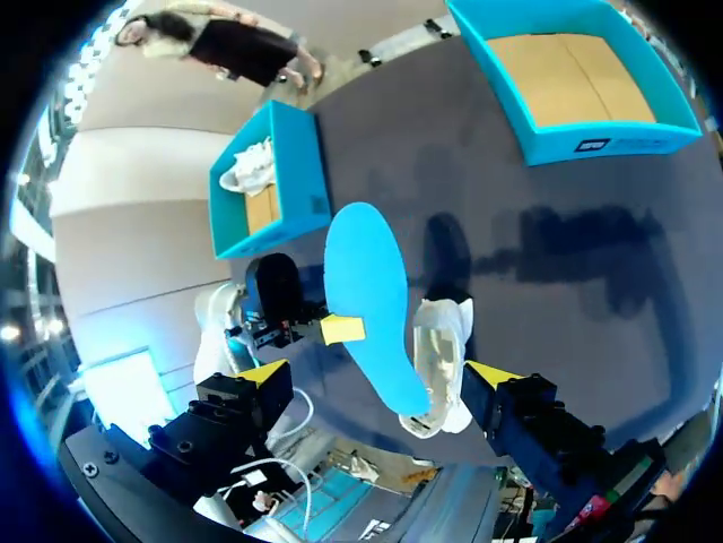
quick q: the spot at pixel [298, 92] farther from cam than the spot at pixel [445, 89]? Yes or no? Yes.
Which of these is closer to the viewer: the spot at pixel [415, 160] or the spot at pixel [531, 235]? The spot at pixel [531, 235].
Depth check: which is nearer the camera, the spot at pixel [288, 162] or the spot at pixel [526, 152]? The spot at pixel [526, 152].
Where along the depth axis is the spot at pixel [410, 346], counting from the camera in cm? Roughly 47.0 cm.
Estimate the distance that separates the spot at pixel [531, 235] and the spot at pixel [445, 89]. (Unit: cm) Roughly 31.2 cm.
